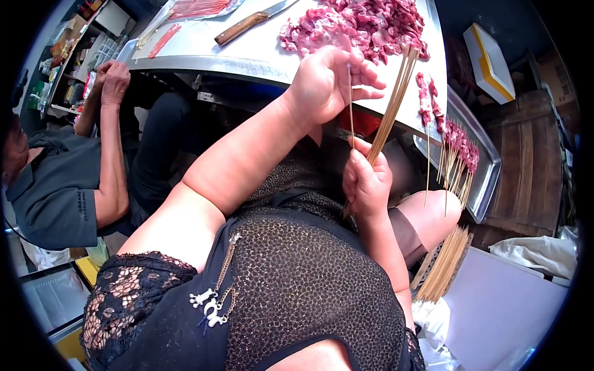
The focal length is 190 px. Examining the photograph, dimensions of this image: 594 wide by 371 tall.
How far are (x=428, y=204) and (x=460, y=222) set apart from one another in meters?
0.43

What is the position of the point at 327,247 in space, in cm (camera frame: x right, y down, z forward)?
(3.6, 7.4, 21.7)

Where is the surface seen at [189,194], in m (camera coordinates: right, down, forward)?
(-0.142, 0.013, 0.225)

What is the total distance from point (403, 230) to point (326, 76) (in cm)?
33.5

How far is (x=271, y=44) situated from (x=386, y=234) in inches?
15.64

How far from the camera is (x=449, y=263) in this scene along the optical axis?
53.6 centimetres

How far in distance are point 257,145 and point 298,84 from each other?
89 millimetres

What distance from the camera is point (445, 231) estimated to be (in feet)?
0.99

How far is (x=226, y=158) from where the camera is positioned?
230 millimetres

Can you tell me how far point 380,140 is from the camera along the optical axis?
0.24m

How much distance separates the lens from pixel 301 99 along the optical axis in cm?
20.4

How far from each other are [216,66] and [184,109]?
0.13m

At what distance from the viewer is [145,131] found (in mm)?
365

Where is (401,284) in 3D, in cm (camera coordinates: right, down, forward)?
(19.8, 18.9, 29.0)

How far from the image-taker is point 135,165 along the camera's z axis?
397 millimetres

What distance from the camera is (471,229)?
588 millimetres

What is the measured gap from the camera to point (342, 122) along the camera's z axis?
0.66 metres

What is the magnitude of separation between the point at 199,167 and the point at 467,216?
921mm
